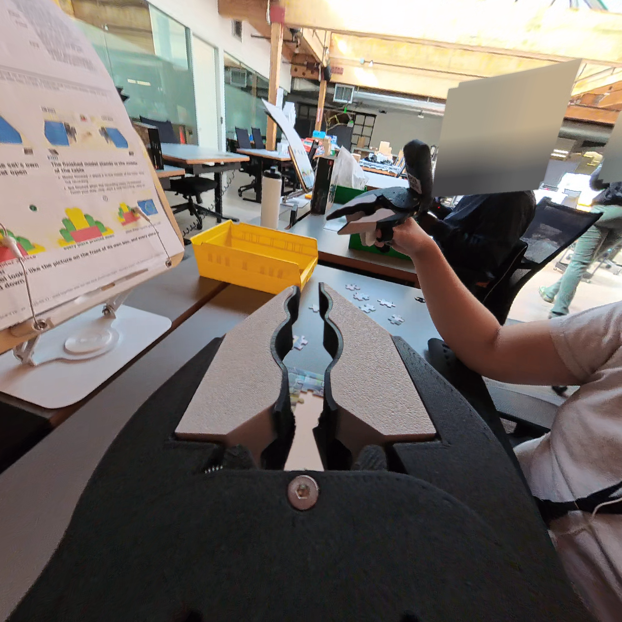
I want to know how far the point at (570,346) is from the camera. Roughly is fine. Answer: 0.39 meters
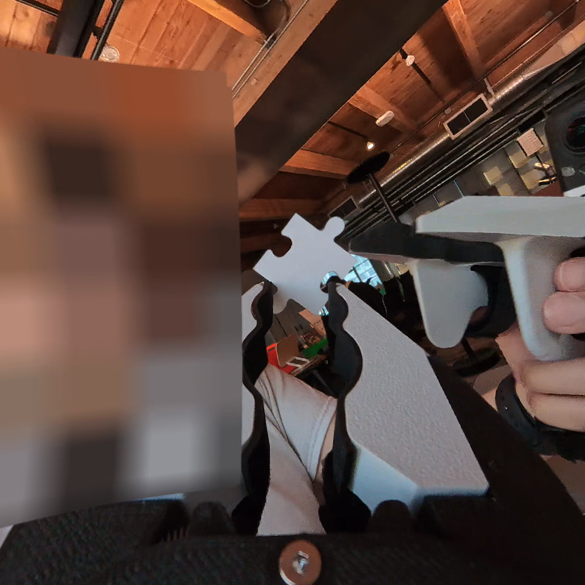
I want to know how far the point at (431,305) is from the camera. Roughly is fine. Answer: 0.17 meters
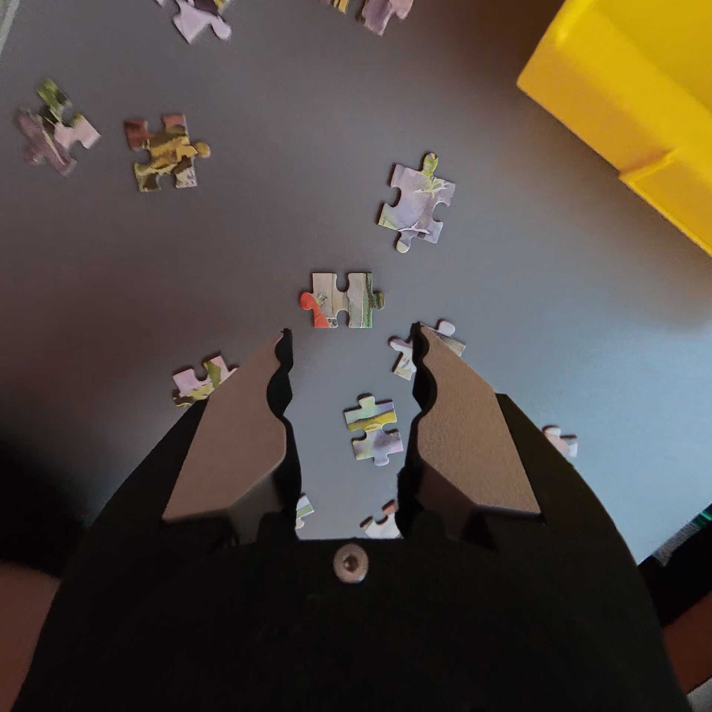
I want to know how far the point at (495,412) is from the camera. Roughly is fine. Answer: 0.09 meters
